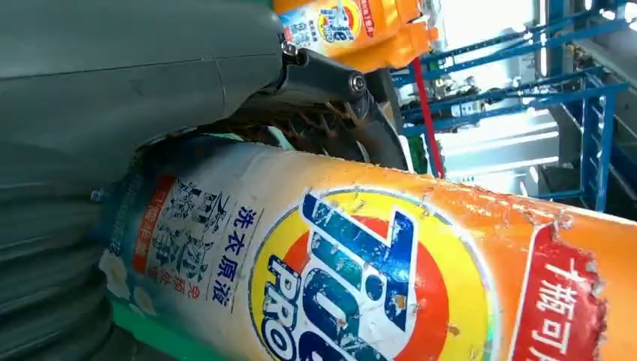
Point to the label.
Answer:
(360, 277)

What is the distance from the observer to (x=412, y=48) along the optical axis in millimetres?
448

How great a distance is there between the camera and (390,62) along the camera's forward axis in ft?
1.501

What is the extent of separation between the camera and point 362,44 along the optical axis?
1.357 feet
